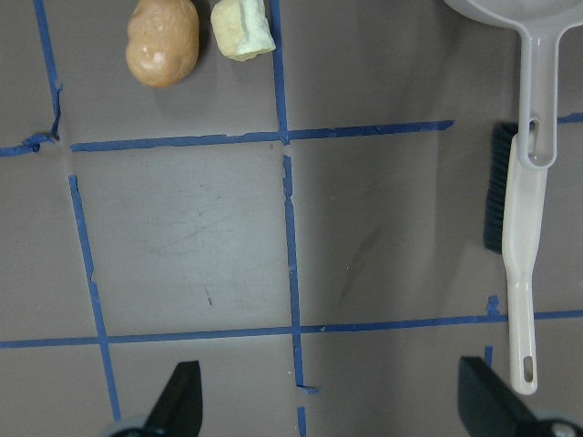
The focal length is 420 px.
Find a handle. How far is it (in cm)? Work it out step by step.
Location: (539, 59)
Edges: (536, 169), (540, 36)
Apparent size = √((540 − 536)² + (169 − 36)²) = 133 px
Actual size ≈ 11.8 cm
Distance = focal length × actual size ÷ apparent size = 420 × 11.8 ÷ 133 = 37.3 cm
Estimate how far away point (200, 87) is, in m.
0.448
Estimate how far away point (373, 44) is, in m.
0.437
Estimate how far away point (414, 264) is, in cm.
50.0
